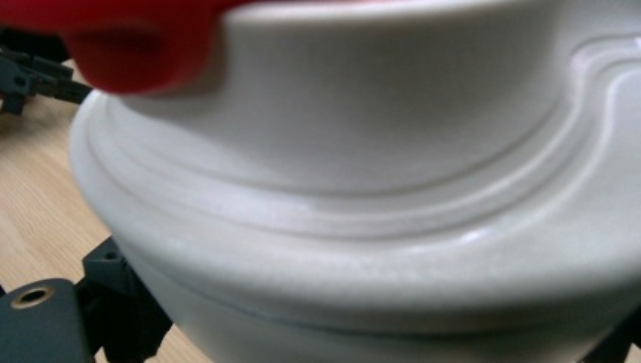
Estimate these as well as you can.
1. What distance separates the surface at [26, 145] from the surface at [24, 221]?
around 12.3 centimeters
2. Tell me the distance between the camera and the surface at [65, 91].
around 35.6 centimeters
3. What's the depth of the surface at [24, 221] in this frame?
around 28.8 centimeters
